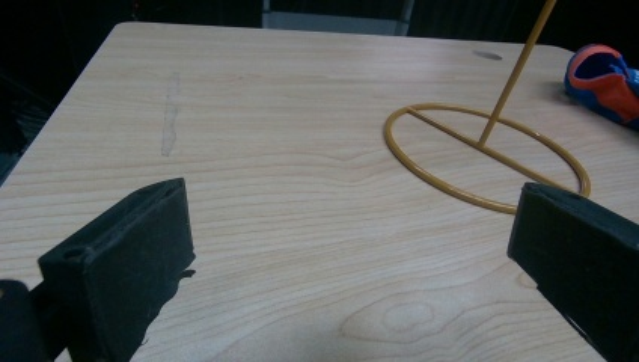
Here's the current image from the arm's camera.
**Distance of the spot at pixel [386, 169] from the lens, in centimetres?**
The camera is 23.3 centimetres from the spot at pixel [386, 169].

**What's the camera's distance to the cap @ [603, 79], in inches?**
That's 14.0 inches.

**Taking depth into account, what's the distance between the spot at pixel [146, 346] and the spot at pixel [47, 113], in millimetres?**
Approximately 1426 millimetres.

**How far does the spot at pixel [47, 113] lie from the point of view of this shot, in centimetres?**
Looks like 116.9 centimetres.

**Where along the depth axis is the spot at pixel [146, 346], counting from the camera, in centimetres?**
Around 12.1 centimetres.

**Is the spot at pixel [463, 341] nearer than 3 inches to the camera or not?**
No

